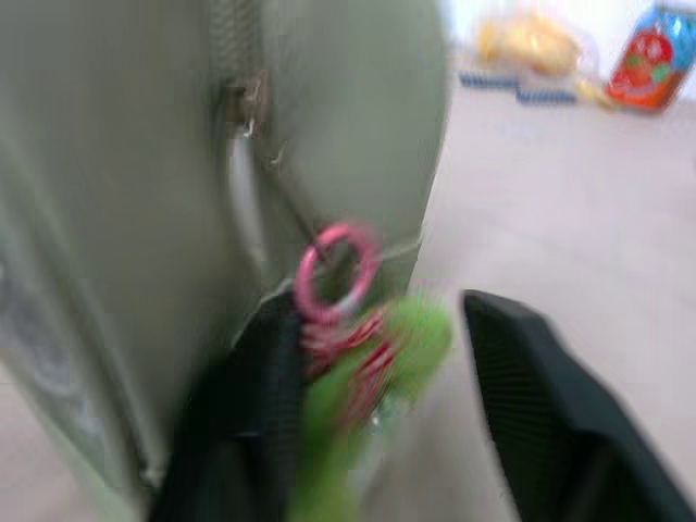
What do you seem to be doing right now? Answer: I seem to be reaching for or handling the fuzzy charm hanging by a zip.
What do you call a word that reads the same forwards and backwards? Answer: A palindrome
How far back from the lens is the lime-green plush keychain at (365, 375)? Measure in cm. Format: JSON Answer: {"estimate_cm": 8.9}
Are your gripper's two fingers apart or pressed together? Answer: Apart
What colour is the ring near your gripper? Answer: Pink
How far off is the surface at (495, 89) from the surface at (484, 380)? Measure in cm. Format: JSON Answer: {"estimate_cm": 44.1}
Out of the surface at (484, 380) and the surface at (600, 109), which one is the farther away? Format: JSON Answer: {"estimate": "surface at (600, 109)"}
